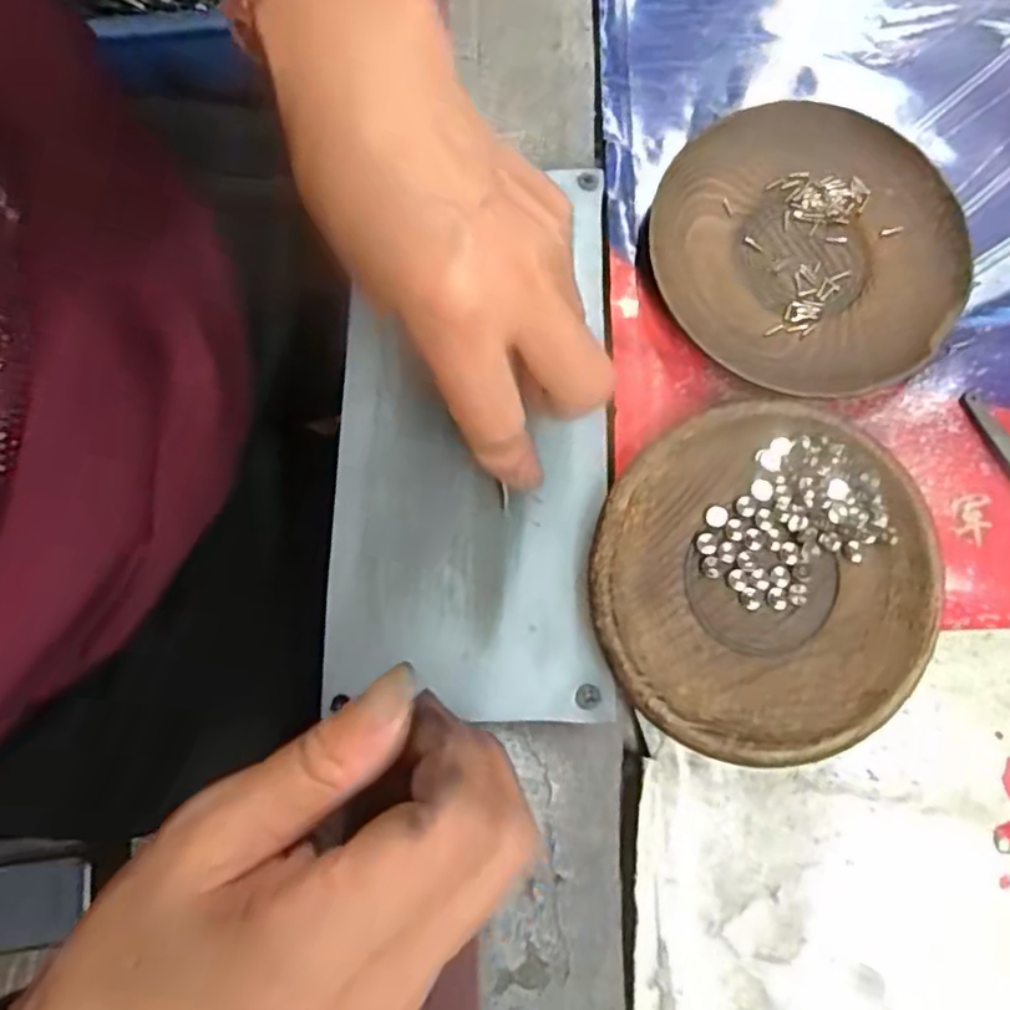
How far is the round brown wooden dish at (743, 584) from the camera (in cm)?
24.9
